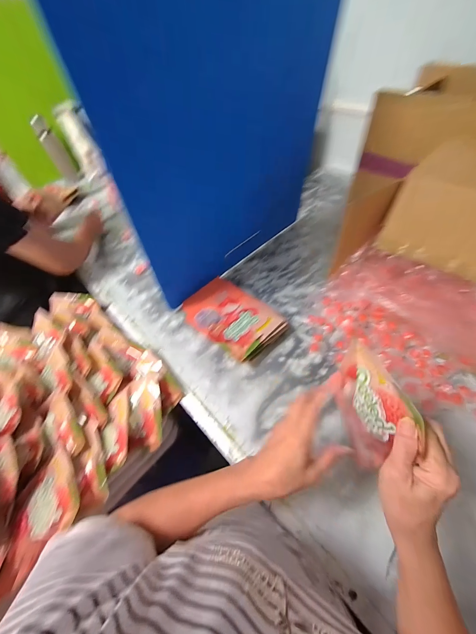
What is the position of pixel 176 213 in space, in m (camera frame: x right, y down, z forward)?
(-0.160, -0.268, 0.644)

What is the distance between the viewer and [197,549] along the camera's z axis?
255 millimetres

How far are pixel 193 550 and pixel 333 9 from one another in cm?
94.4

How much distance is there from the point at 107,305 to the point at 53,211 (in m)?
0.567

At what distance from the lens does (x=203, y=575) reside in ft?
0.746

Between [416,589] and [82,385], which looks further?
[82,385]

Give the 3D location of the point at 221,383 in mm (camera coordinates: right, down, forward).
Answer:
(-40, 158, 587)

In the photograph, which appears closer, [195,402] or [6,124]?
[195,402]

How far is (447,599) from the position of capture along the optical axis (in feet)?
0.833

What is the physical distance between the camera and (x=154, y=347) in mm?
662

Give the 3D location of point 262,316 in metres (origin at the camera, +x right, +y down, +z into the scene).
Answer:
(0.064, 0.000, 0.637)

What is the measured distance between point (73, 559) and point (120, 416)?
346 millimetres

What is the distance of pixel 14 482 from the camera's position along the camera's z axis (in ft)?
1.578

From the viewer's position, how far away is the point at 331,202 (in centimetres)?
101.9

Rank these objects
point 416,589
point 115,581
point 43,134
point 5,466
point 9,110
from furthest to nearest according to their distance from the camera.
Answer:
point 43,134, point 9,110, point 5,466, point 416,589, point 115,581

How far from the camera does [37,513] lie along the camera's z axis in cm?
45.3

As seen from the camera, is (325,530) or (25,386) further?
(25,386)

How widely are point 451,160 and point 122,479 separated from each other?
1.007 metres

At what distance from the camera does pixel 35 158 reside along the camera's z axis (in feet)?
4.074

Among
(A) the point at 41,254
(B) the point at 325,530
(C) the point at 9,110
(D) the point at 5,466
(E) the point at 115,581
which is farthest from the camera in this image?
(C) the point at 9,110

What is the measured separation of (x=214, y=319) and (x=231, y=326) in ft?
0.236

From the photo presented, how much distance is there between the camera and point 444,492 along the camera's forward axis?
22.9cm

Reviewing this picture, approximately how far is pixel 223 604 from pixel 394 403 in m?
0.255
